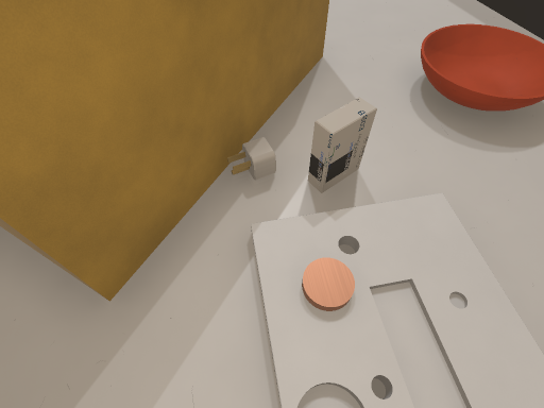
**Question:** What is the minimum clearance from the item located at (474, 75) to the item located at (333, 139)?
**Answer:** 127 mm

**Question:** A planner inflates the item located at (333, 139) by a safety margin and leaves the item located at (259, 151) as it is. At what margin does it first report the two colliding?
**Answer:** 31 mm

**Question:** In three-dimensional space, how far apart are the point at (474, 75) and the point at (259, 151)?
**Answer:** 304 mm

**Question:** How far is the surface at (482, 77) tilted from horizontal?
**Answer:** 2°

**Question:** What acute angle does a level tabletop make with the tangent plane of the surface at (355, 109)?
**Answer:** 0°

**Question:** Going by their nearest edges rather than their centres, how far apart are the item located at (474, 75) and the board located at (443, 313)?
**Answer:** 120 mm

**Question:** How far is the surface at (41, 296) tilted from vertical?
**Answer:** 90°

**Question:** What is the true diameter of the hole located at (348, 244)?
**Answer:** 16 mm

